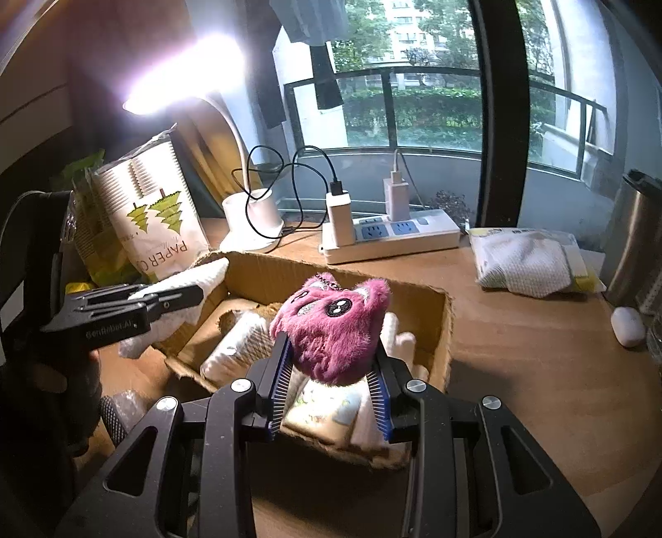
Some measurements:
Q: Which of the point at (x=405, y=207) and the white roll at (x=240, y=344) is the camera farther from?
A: point at (x=405, y=207)
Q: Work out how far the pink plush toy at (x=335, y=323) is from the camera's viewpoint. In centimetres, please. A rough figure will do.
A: 10
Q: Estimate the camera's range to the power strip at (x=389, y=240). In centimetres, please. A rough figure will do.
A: 32
